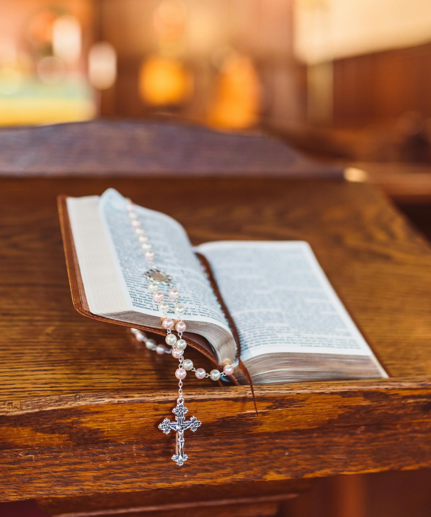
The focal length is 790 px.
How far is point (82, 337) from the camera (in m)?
0.601
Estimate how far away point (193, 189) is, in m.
0.926
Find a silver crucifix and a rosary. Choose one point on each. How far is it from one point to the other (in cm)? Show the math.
Silver crucifix: pixel (179, 430), depth ~ 53.4 cm
Rosary: pixel (171, 340), depth ~ 54.4 cm
Difference across the image ~ 6.0 cm
Depth difference = 54.4 - 53.4 = 1.0 cm
Straight-line distance = sqrt(difference across the image**2 + depth difference**2) = sqrt(6.0**2 + 1.0**2) = 6.1 cm
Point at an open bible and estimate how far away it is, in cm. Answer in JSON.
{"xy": [215, 294], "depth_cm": 63.8}
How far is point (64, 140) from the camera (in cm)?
94.9
